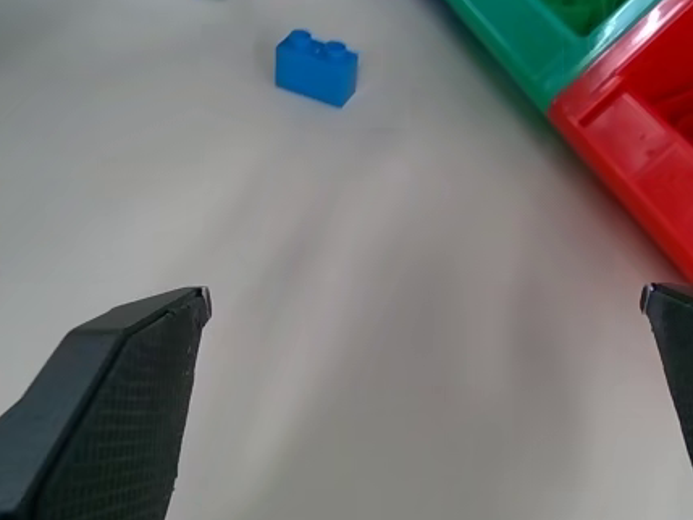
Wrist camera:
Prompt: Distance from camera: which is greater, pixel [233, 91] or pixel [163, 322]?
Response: pixel [233, 91]

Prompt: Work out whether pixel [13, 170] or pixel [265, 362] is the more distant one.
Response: pixel [13, 170]

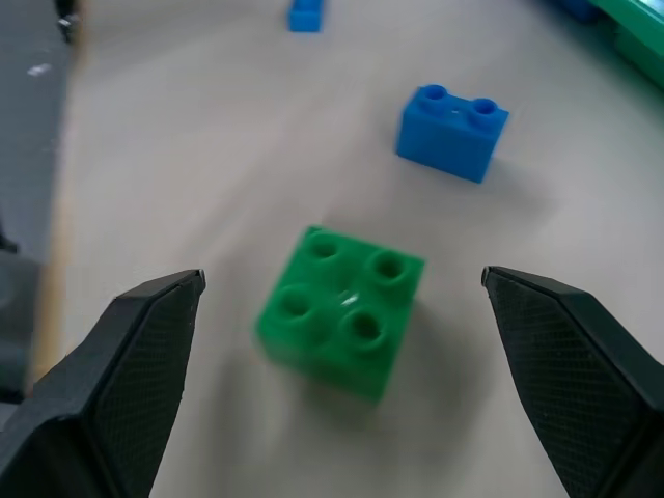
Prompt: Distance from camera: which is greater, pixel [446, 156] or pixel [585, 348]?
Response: pixel [446, 156]

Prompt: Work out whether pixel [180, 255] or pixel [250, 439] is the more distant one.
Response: pixel [180, 255]

